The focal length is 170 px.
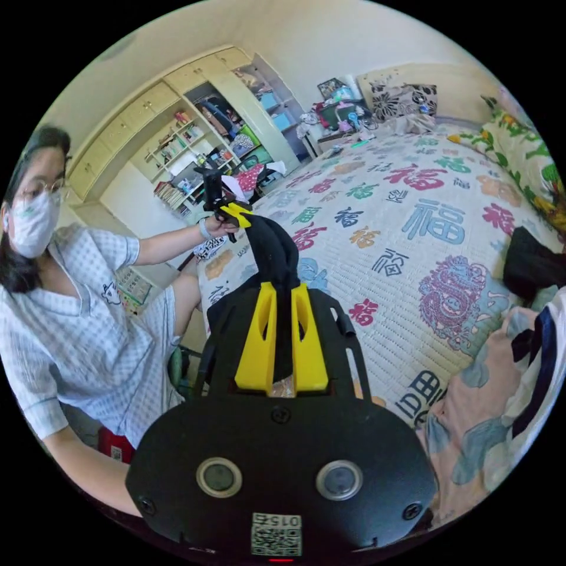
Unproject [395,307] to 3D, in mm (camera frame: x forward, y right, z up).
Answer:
(234, 182, -33)

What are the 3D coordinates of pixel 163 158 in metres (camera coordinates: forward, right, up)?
(1.739, -1.928, 2.041)

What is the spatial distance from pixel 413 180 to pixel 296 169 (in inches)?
102.21

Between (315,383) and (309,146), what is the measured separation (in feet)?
8.32

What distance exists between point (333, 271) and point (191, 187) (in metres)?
2.73

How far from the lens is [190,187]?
6.703ft

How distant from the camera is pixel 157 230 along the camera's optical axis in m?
2.29

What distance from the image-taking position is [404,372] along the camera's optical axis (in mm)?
177

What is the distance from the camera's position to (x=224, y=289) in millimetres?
562

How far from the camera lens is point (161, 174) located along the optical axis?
6.168ft

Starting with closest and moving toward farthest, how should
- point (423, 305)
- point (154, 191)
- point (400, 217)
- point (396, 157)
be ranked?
point (423, 305), point (400, 217), point (396, 157), point (154, 191)

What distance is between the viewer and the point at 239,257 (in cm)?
64.4

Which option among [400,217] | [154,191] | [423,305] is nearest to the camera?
[423,305]

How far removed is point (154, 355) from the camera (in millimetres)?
402

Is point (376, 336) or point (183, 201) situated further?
point (183, 201)

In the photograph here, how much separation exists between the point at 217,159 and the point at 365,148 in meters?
2.26

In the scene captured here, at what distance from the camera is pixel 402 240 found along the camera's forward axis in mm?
290

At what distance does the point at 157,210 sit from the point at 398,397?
131.47 inches

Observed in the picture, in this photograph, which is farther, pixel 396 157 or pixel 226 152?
pixel 226 152

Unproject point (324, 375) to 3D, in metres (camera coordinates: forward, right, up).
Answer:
(0.061, 0.016, -0.036)

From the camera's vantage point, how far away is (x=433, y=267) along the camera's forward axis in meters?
0.23

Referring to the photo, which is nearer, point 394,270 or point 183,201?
point 394,270

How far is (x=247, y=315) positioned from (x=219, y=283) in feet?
1.88
